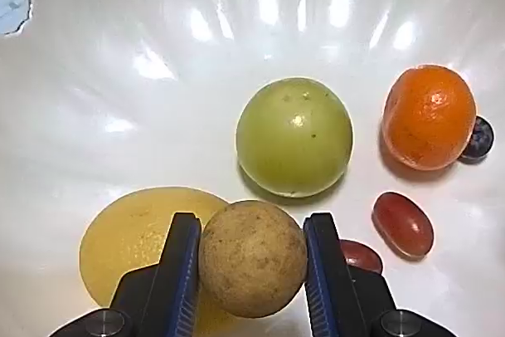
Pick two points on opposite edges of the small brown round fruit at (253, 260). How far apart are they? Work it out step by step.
Physical size ~ 2.7 cm
Edges: (253, 200), (253, 319)
Size in the image = 319 - 200 = 119 px
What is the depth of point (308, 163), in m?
0.193
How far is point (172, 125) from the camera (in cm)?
24.6
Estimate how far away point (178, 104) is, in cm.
25.5
